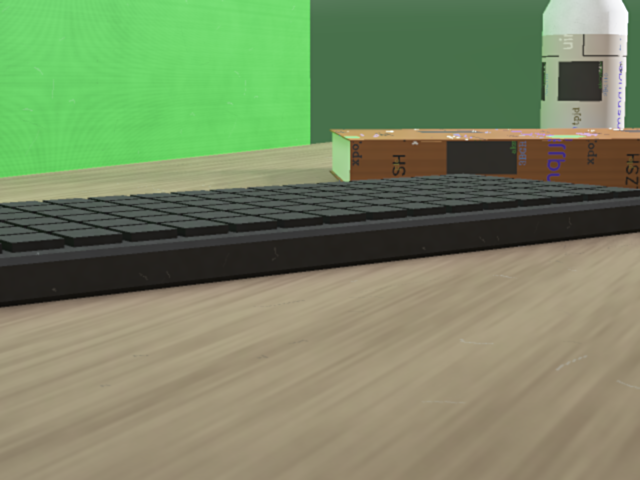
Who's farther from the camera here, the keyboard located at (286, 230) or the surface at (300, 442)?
The keyboard located at (286, 230).
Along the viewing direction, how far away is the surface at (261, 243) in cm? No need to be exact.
37 centimeters.
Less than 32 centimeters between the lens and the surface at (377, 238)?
Nope.
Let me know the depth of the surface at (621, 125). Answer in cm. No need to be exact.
87 centimeters.
